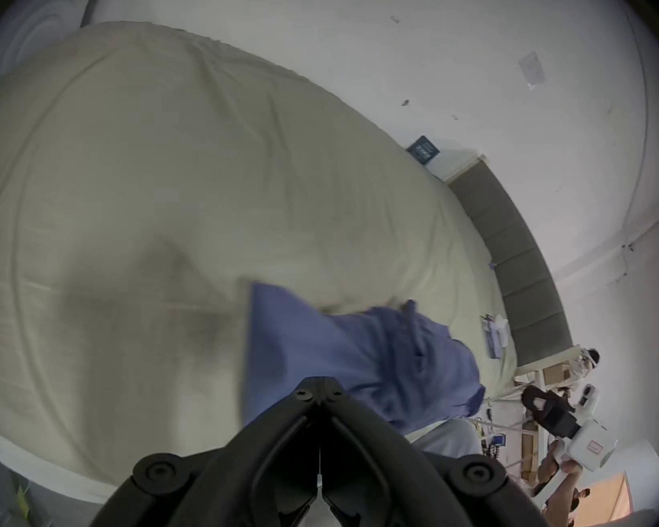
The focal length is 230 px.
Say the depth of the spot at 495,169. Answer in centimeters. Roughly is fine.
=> 123
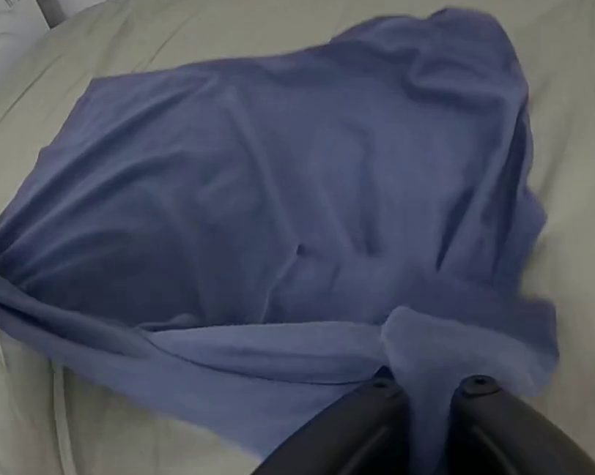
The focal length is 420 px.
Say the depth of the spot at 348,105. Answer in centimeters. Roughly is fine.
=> 34
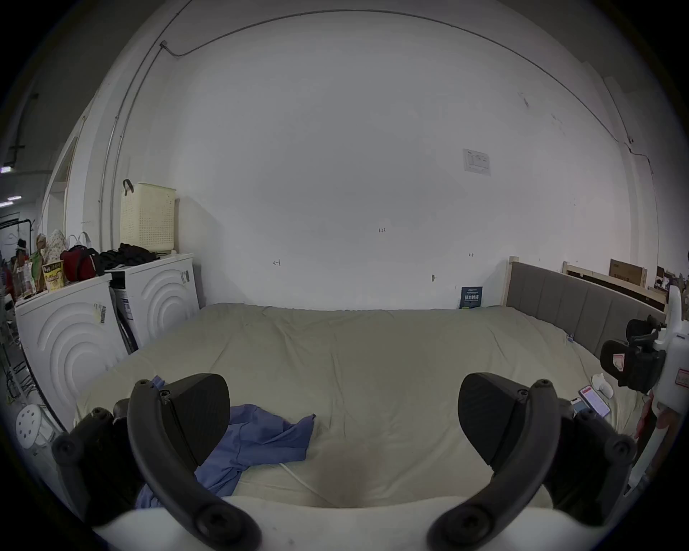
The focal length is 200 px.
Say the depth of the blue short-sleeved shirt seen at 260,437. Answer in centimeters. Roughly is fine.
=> 32
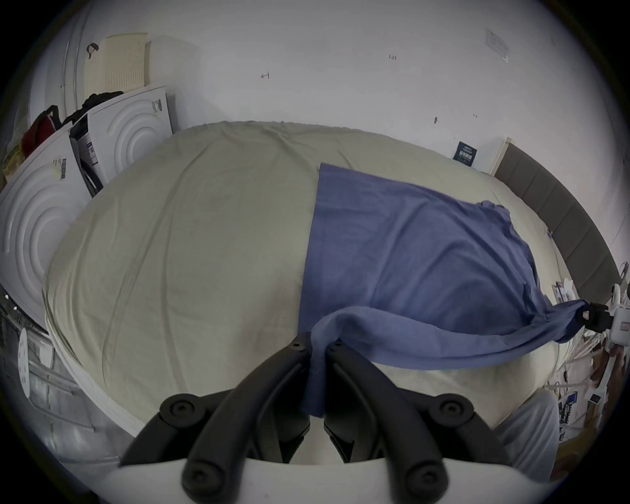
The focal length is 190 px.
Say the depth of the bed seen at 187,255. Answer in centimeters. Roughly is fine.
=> 23
